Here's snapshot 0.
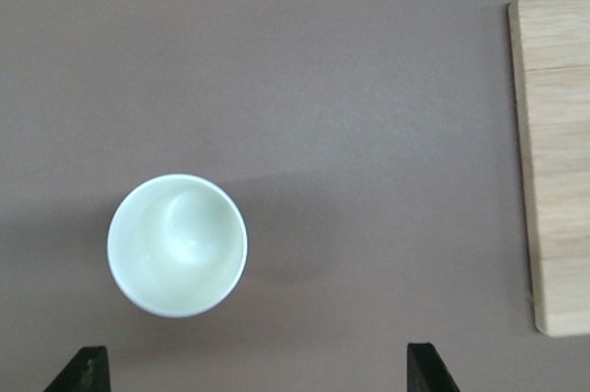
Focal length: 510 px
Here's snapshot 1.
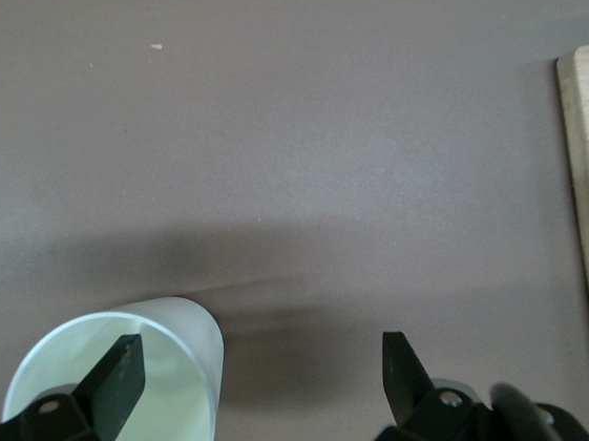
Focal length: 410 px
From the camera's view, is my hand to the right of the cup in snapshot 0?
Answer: yes
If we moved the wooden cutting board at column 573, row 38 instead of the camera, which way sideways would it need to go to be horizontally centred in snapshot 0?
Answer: left
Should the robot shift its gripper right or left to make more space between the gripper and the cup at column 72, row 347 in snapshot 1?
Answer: right
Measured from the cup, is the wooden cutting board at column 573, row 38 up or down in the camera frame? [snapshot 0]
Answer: up
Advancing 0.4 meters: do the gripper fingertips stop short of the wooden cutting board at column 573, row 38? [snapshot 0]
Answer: no
